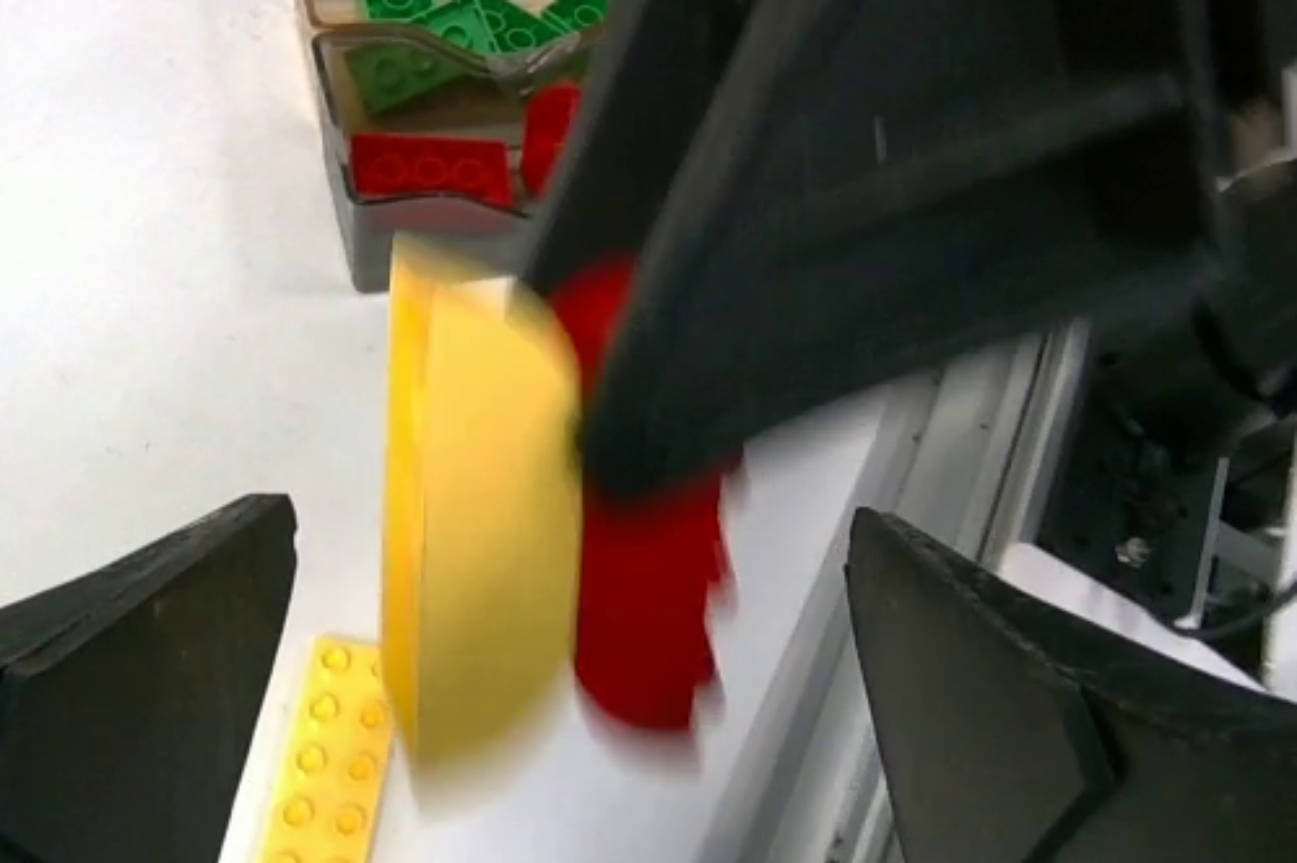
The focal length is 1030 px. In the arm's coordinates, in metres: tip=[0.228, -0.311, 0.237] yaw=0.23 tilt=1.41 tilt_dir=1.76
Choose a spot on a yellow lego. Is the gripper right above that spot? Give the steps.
Yellow lego: pixel (313, 859)
Spot straight below the gripper: (564, 528)
Offset right in the image ≈ -0.037 m
Offset up in the image ≈ -0.024 m
Image right, in the arm's axes = (cos(yaw), sin(yaw)) = (cos(0.23), sin(0.23)) = (0.974, 0.228)
Image up, in the arm's axes = (-sin(yaw), cos(yaw)) = (-0.228, 0.974)
Move = offset right * image right + offset up * image up = -0.037 * (0.974, 0.228) + (-0.024) * (-0.228, 0.974) = (-0.031, -0.032) m
New position = tip + move = (0.228, -0.311) + (-0.031, -0.032) = (0.197, -0.343) m
Length of the move = sqrt((-0.031)^2 + (-0.032)^2) = 0.045 m
Lined up (within 0.02 m)? 0.045 >= 0.02, so no
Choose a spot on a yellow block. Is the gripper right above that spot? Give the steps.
Yellow block: pixel (482, 549)
Spot straight below the gripper: (564, 528)
Offset right in the image ≈ -0.015 m
Offset up in the image ≈ -0.014 m
Image right, in the arm's axes = (cos(yaw), sin(yaw)) = (cos(0.23), sin(0.23)) = (0.974, 0.228)
Image up, in the arm's axes = (-sin(yaw), cos(yaw)) = (-0.228, 0.974)
Move = offset right * image right + offset up * image up = -0.015 * (0.974, 0.228) + (-0.014) * (-0.228, 0.974) = (-0.011, -0.017) m
New position = tip + move = (0.228, -0.311) + (-0.011, -0.017) = (0.217, -0.328) m
Length of the move = sqrt((-0.011)^2 + (-0.017)^2) = 0.02025 m
Lined up (within 0.02 m)? 0.02025 >= 0.02, so no
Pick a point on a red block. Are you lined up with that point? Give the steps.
Red block: pixel (393, 165)
Spot straight below the gripper: (564, 528)
Offset right in the image ≈ -0.041 m
Offset up in the image ≈ 0.228 m
Image right, in the arm's axes = (cos(yaw), sin(yaw)) = (cos(0.23), sin(0.23)) = (0.974, 0.228)
Image up, in the arm's axes = (-sin(yaw), cos(yaw)) = (-0.228, 0.974)
Move = offset right * image right + offset up * image up = -0.041 * (0.974, 0.228) + 0.228 * (-0.228, 0.974) = (-0.092, 0.213) m
New position = tip + move = (0.228, -0.311) + (-0.092, 0.213) = (0.136, -0.098) m
Length of the move = sqrt((-0.092)^2 + 0.213^2) = 0.232 m
Lined up (within 0.02 m)? 0.232 >= 0.02, so no
